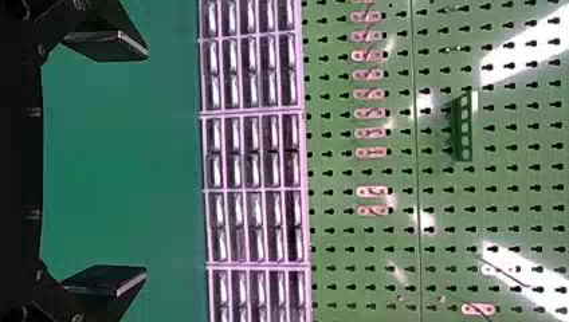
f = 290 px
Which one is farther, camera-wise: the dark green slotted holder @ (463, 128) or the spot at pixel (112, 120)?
It's the dark green slotted holder @ (463, 128).
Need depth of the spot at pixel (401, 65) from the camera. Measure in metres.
It's roughly 0.681 metres from the lens.
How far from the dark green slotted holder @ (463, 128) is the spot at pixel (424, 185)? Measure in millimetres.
They're about 165 millimetres apart.
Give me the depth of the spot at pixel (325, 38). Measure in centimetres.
71.2 centimetres from the camera.
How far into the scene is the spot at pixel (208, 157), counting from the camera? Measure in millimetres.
The camera is 636 millimetres from the spot at pixel (208, 157).
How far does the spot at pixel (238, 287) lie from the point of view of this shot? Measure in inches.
The spot at pixel (238, 287) sits about 24.9 inches away.
